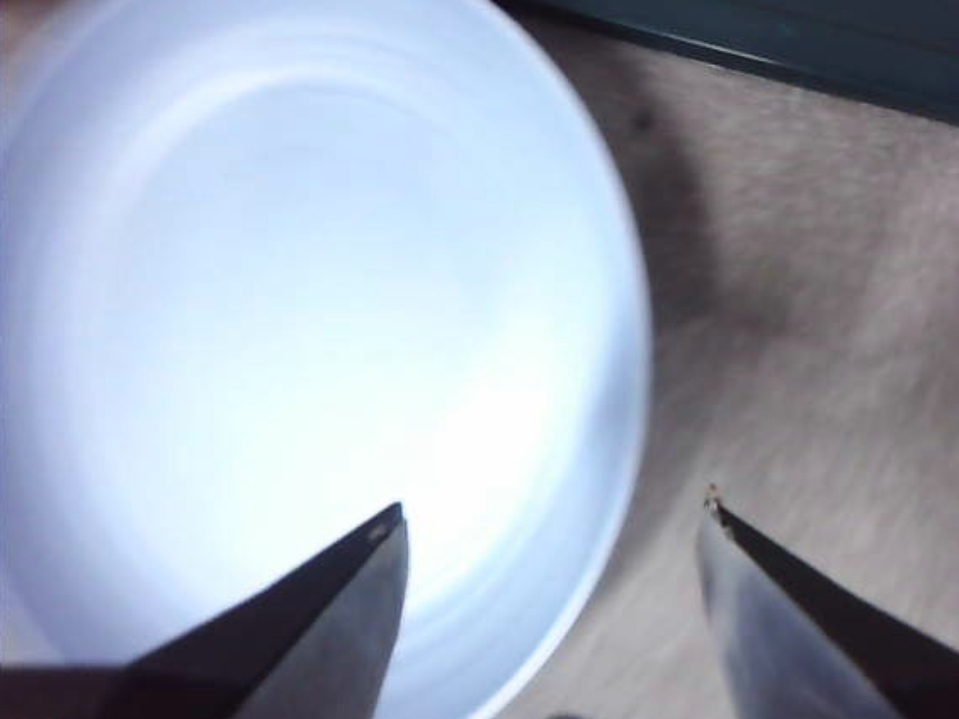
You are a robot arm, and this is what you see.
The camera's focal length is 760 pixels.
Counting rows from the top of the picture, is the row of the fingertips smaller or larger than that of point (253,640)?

The row number is smaller for the fingertips.

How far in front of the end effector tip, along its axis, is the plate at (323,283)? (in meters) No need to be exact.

Roughly 0.08 m.

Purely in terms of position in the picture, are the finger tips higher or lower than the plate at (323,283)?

In the picture, the finger tips appear lower than the plate at (323,283).

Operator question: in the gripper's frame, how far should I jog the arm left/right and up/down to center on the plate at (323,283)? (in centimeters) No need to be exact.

It's 6 cm left and 2 cm up.

